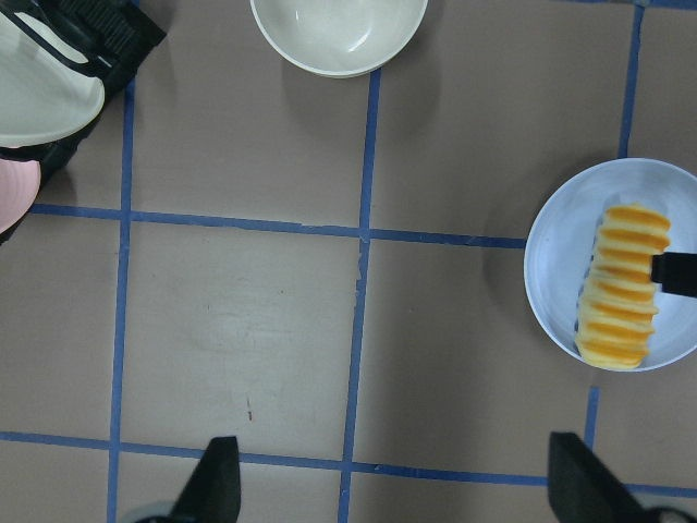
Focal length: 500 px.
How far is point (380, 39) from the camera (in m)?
0.46
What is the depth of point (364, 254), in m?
0.50
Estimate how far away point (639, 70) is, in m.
0.48
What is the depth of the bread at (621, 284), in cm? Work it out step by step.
True size ≈ 15.0 cm
Edge pixels: (607, 367), (635, 204)
Size in the image = sqrt((635 - 607)^2 + (367 - 204)^2) = 165 px
Depth = focal length * true size / size in the image = 500 * 15.0 / 165 = 45.5 cm
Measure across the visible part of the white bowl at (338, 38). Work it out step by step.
True size ≈ 11.8 cm
Edge pixels: (266, 38), (410, 38)
Size in the image = 410 - 266 = 144 px
